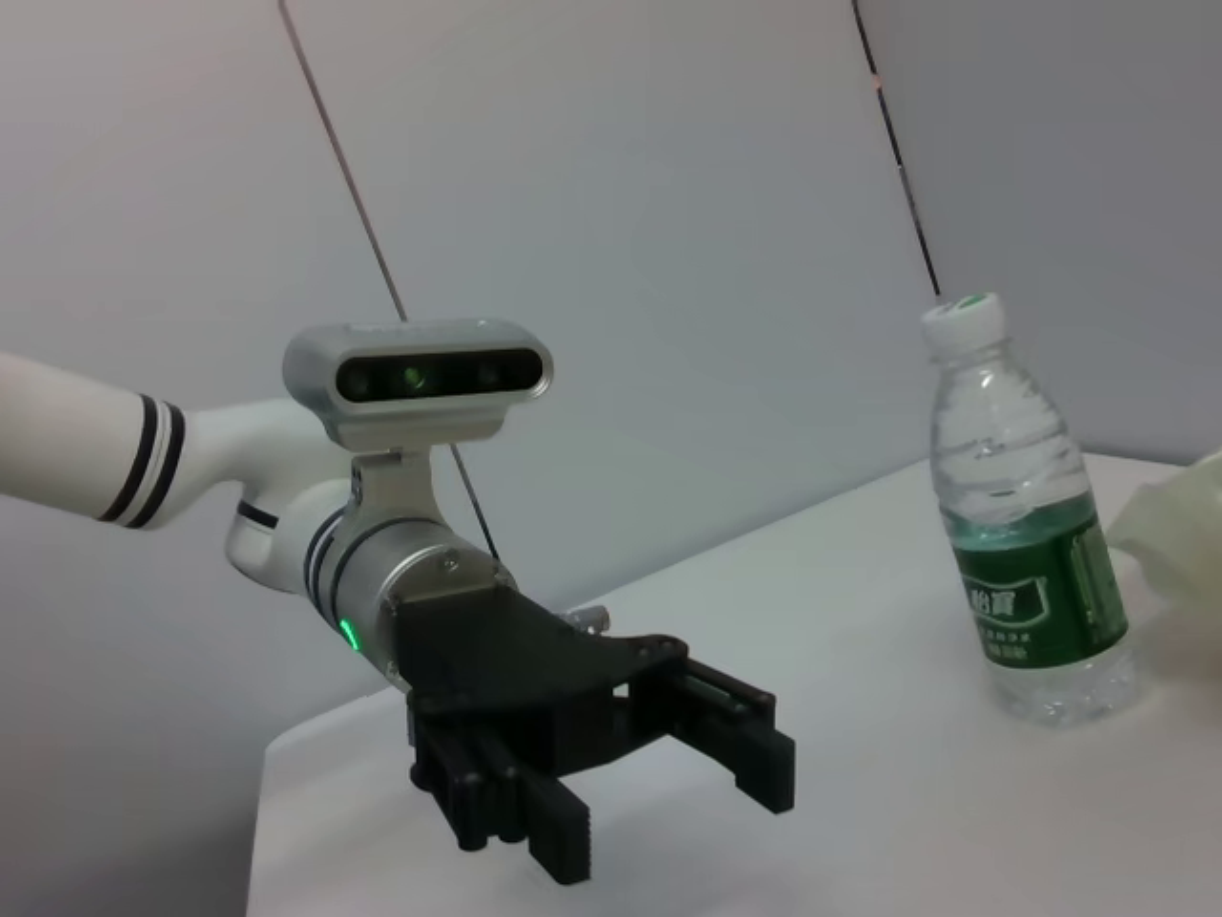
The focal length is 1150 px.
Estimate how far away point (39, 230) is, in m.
0.761
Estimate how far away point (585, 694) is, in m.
0.354
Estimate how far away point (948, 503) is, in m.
0.482
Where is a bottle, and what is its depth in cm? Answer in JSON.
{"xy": [1012, 482], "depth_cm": 45.8}
